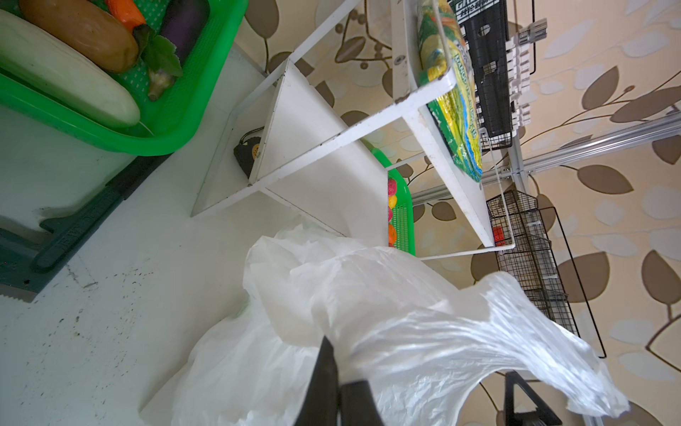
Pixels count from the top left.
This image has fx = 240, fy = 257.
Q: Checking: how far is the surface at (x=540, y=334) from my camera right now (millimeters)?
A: around 118 millimeters
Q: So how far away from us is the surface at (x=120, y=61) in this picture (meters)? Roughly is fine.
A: around 0.28 meters
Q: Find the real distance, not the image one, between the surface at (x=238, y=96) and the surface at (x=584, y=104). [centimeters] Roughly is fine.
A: around 80 centimeters
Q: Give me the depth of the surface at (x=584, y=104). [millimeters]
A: around 577 millimeters
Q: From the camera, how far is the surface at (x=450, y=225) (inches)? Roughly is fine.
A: around 34 inches
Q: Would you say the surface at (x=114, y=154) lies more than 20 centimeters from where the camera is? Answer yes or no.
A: yes
